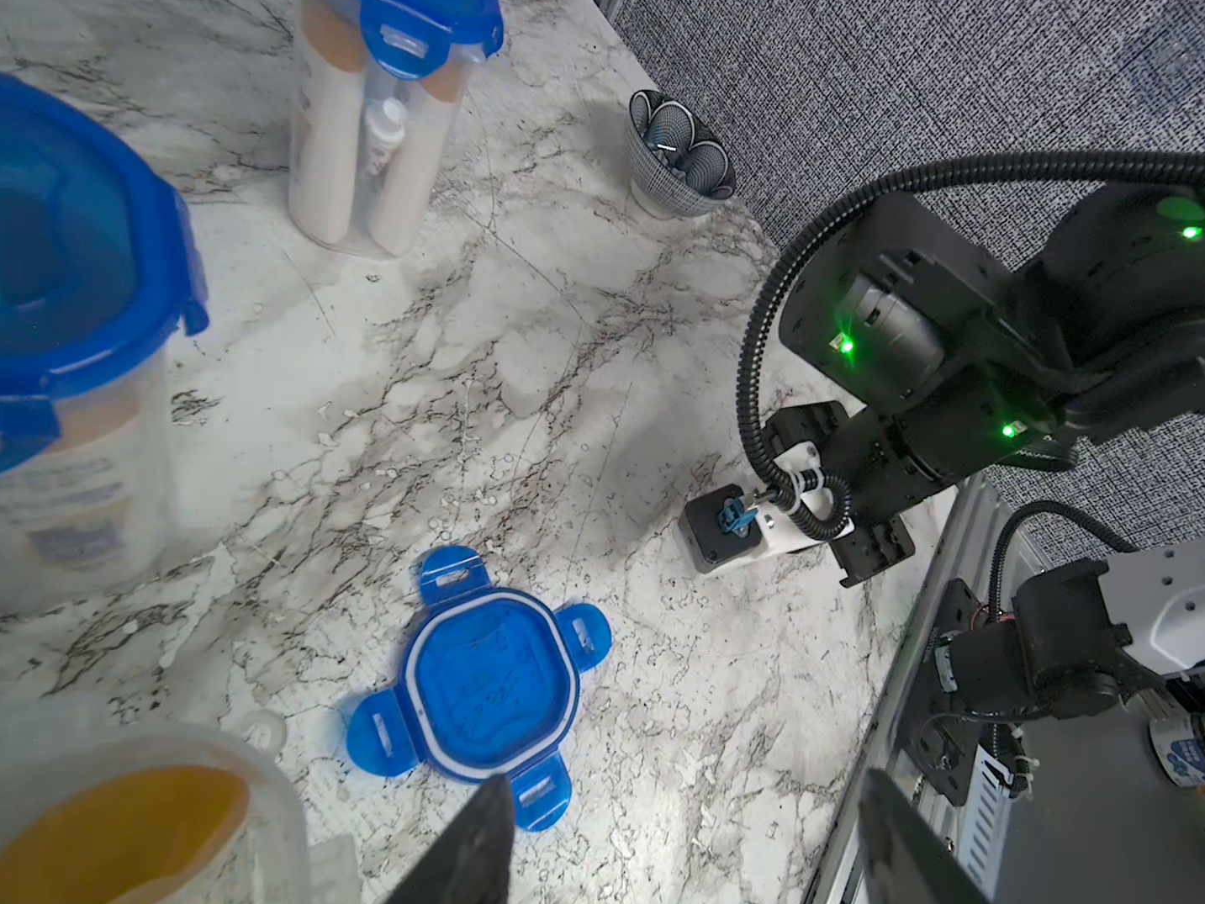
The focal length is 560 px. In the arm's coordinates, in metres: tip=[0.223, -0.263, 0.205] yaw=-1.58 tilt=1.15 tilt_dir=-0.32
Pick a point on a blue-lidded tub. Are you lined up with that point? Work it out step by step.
Blue-lidded tub: at (27, 273)
Going straight down, the gripper lands at: (408, 843)
Offset right in the image ~ -0.130 m
Offset up in the image ~ 0.089 m
Image right, in the arm's axes = (cos(yaw), sin(yaw)) = (cos(-1.58), sin(-1.58)) = (-0.009, -1.000)
Image up, in the arm's axes = (-sin(yaw), cos(yaw)) = (1.000, -0.009)
Move = offset right * image right + offset up * image up = -0.130 * (-0.009, -1.000) + 0.089 * (1.000, -0.009) = (0.090, 0.129) m
Goal = tip + move = (0.223, -0.263) + (0.090, 0.129) = (0.313, -0.134) m
Length of the move = sqrt(0.090**2 + 0.129**2) = 0.157 m
Lined up (within 0.02 m)? 0.157 >= 0.02, so no
